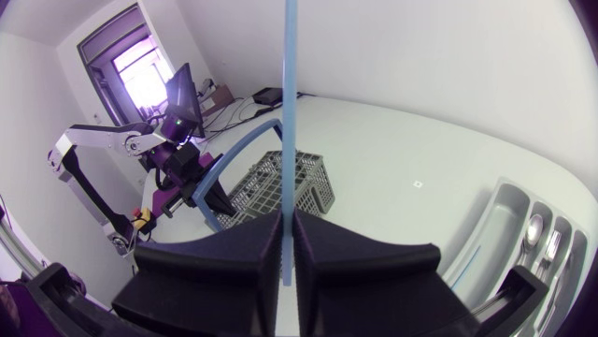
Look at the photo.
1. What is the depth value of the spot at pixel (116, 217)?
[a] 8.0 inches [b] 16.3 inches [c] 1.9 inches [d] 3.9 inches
b
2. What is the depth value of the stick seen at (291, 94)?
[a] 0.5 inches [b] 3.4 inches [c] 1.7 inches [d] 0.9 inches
b
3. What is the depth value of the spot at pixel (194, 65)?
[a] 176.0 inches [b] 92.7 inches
b
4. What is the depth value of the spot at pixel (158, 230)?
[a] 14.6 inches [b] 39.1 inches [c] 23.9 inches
c
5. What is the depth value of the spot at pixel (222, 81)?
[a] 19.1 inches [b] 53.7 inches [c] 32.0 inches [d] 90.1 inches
d
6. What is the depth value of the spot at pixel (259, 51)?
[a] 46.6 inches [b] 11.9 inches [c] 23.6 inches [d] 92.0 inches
a
